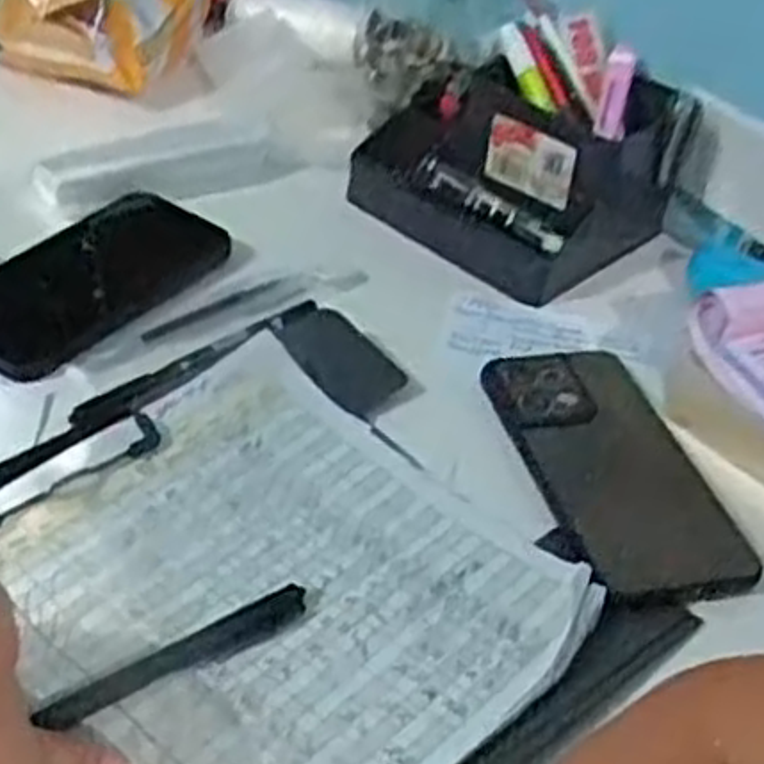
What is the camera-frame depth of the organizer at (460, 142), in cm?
65.9
